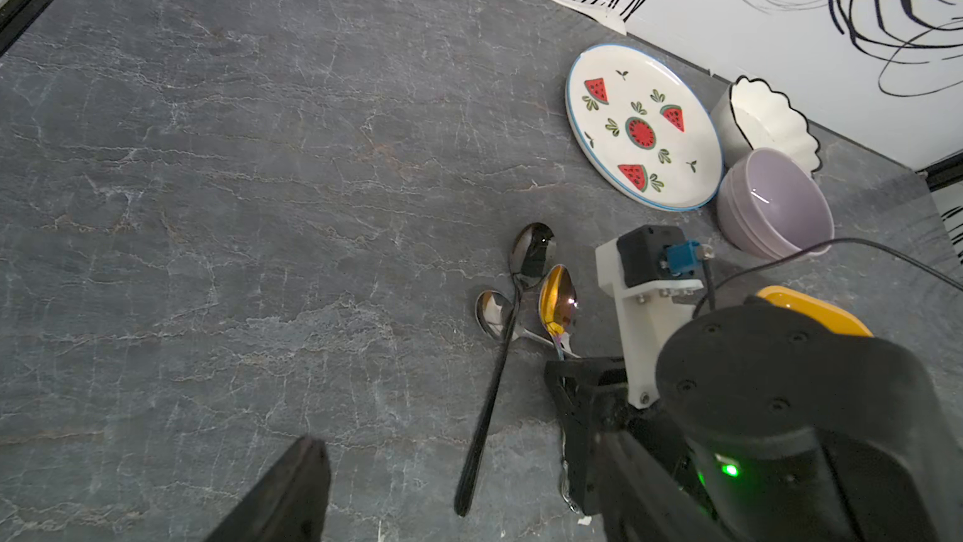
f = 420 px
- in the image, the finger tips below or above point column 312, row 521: Above.
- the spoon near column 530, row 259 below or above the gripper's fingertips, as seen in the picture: Above.
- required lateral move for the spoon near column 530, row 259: Right.
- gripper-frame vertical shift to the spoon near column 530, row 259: Down by 4 inches.
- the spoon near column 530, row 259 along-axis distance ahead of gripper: 9 inches.
